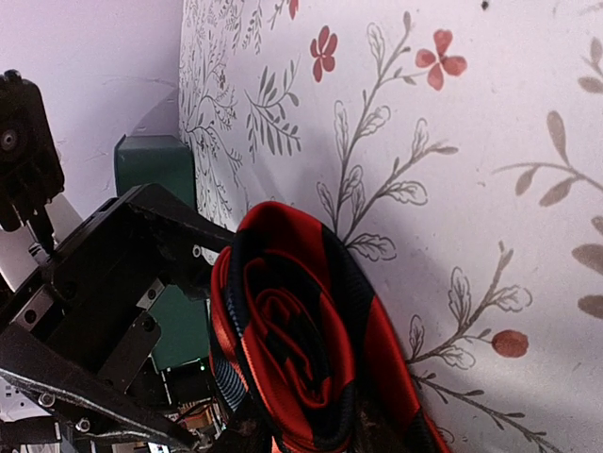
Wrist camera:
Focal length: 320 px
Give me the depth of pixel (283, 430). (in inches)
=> About 2.5 inches.
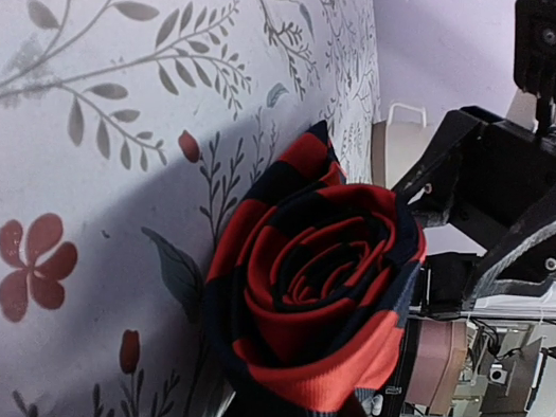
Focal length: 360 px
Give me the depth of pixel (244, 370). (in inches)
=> About 2.6 inches.
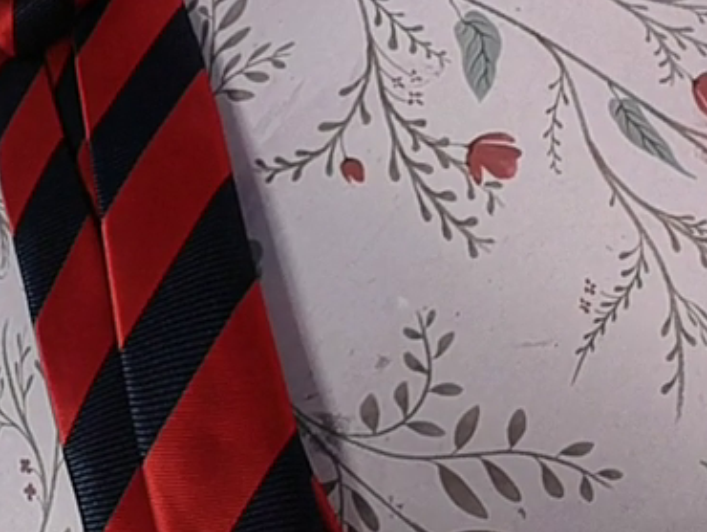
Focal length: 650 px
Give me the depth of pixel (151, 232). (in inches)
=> About 5.5 inches.
